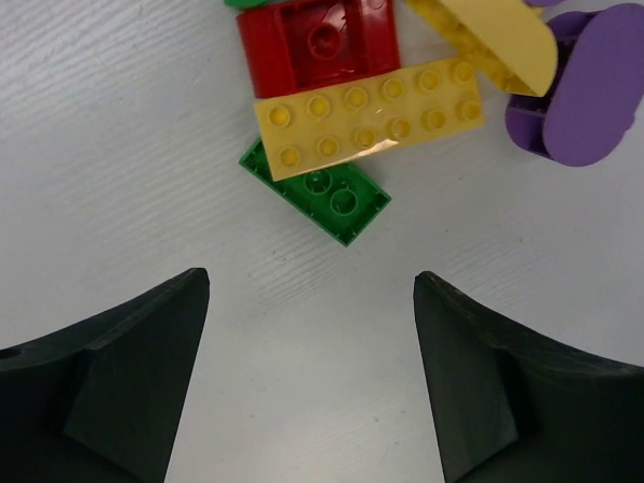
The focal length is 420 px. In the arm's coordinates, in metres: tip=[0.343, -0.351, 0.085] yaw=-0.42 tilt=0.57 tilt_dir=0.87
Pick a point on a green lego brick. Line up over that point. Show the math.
Green lego brick: at (335, 197)
Spot straight below the gripper: (292, 226)
Offset right in the image ≈ 0.020 m
Offset up in the image ≈ 0.017 m
Image right, in the arm's axes = (cos(yaw), sin(yaw)) = (cos(-0.42), sin(-0.42)) = (0.913, -0.408)
Image up, in the arm's axes = (-sin(yaw), cos(yaw)) = (0.408, 0.913)
Move = offset right × image right + offset up × image up = 0.020 × (0.913, -0.408) + 0.017 × (0.408, 0.913) = (0.025, 0.007) m
Target = tip + move = (0.343, -0.351) + (0.025, 0.007) = (0.368, -0.344) m
Distance to move = √(0.025² + 0.007²) = 0.026 m
Already lined up (within 0.02 m)? 0.026 ≥ 0.02, so no
